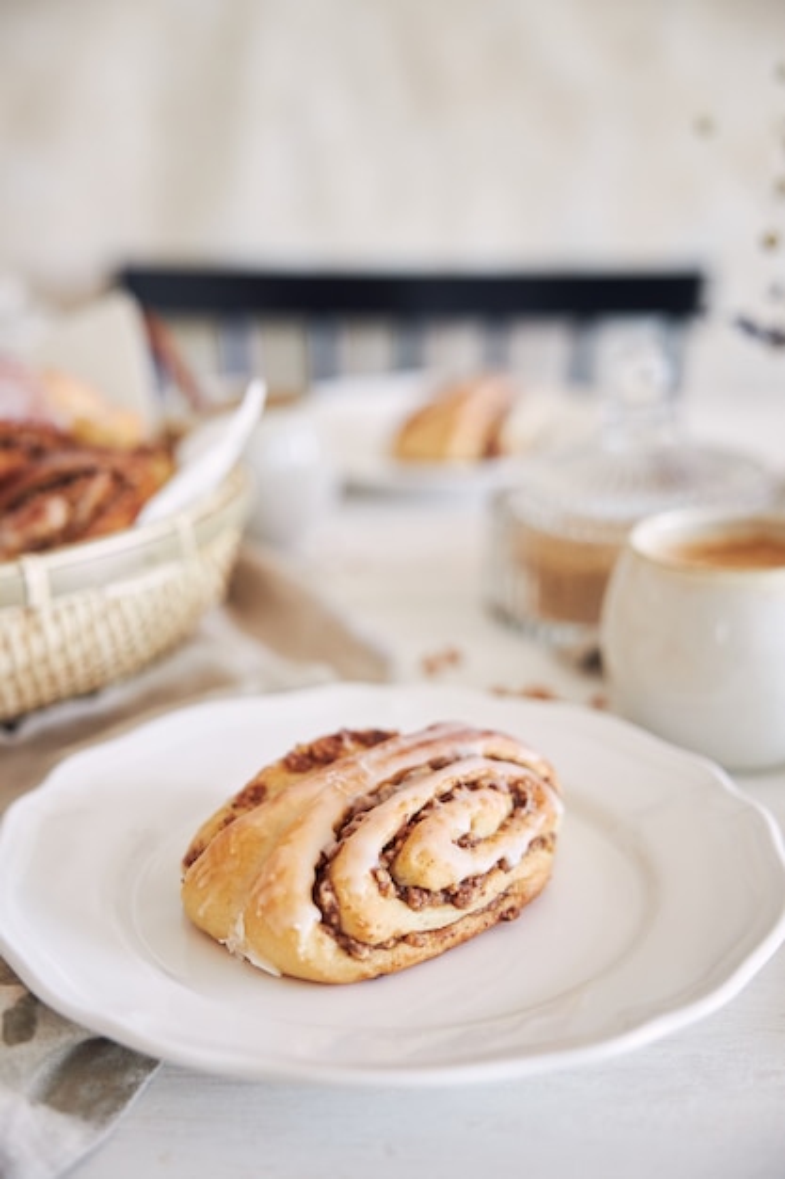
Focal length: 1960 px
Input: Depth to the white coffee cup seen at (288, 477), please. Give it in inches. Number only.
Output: 46.0
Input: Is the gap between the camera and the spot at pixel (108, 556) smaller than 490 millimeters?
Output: no
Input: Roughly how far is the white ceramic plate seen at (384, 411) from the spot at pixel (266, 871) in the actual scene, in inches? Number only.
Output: 30.9
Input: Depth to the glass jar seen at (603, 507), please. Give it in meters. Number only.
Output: 0.998
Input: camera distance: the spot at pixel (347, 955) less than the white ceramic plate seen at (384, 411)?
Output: yes
